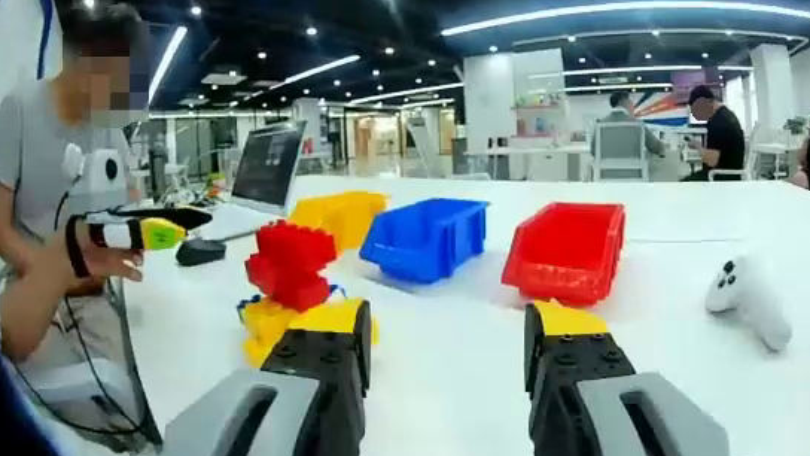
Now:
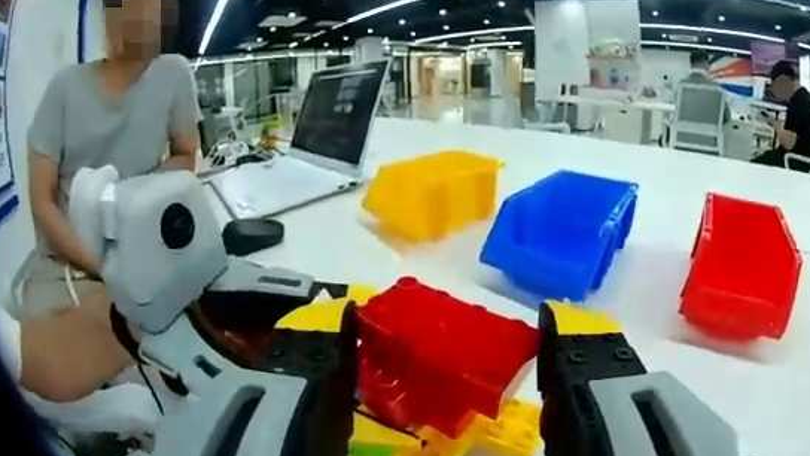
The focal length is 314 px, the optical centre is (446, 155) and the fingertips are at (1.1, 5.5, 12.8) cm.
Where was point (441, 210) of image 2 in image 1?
[339, 230]
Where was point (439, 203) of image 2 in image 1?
[337, 224]
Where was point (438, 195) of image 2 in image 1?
[336, 219]
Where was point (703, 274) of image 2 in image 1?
[528, 255]
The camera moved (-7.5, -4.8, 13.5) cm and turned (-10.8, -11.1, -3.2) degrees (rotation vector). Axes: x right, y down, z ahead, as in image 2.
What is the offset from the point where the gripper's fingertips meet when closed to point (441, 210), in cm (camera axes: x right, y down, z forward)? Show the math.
Match in image 1: (339, 230)
Lens distortion: too large to triangulate
Estimated depth ≈ 39.4 cm
Right of the camera = (x − centre x) × depth / focal length = (441 − 446) × 39.4 / 314 = -0.6 cm
Down from the camera = (y − centre y) × depth / focal length = (210 − 155) × 39.4 / 314 = 6.9 cm
Offset = (right, down, depth) − fingertips = (-0.6, 6.9, 39.4) − (1.1, 5.5, 12.8) = (-1.7, 1.4, 26.6) cm
Is that point where the fingertips would close? no
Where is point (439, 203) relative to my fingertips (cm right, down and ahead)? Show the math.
Match in image 1: (337, 224)
Lens distortion: too large to triangulate
Estimated depth ≈ 38.9 cm
Right of the camera = (x − centre x) × depth / focal length = (439 − 446) × 38.9 / 314 = -0.9 cm
Down from the camera = (y − centre y) × depth / focal length = (203 − 155) × 38.9 / 314 = 5.9 cm
Offset = (right, down, depth) − fingertips = (-0.9, 5.9, 38.9) − (1.1, 5.5, 12.8) = (-2.0, 0.4, 26.1) cm
Is that point where the fingertips would close? no
